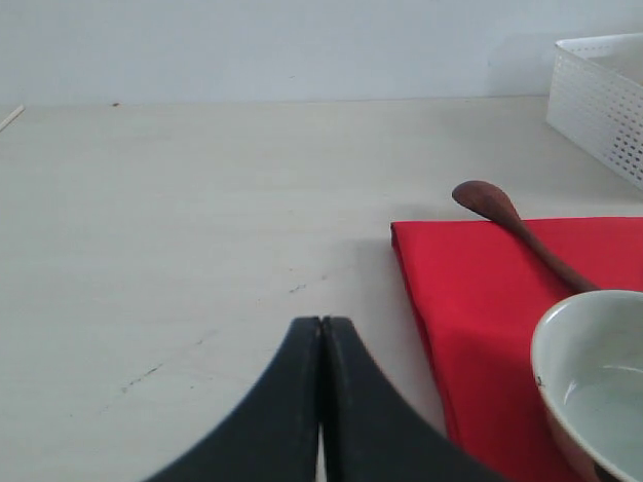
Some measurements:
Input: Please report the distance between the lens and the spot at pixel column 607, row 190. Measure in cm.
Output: 47.4
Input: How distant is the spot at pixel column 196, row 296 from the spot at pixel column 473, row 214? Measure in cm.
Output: 24.6
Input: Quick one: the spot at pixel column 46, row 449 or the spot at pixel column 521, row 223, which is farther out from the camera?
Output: spot at pixel column 521, row 223
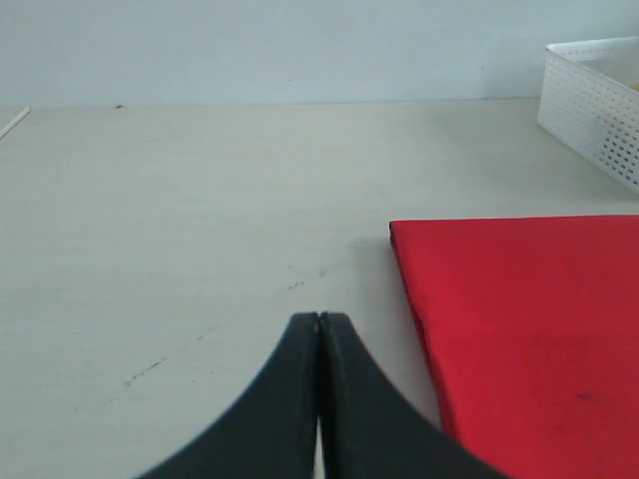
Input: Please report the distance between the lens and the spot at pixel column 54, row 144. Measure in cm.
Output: 58.5
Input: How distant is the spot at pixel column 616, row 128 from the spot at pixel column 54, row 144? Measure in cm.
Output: 61.2
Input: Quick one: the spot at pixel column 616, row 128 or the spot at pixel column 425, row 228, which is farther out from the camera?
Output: spot at pixel column 616, row 128
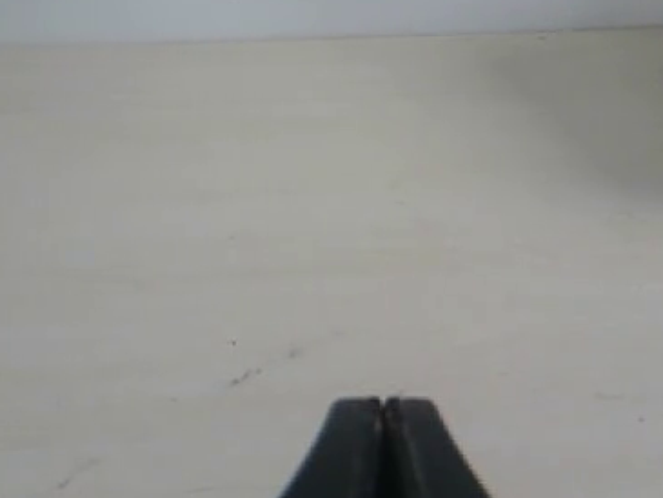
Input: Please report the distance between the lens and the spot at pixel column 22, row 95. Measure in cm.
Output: 60.6
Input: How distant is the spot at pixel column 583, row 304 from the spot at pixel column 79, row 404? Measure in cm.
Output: 22.8
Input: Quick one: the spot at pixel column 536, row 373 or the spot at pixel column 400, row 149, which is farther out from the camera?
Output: spot at pixel column 400, row 149
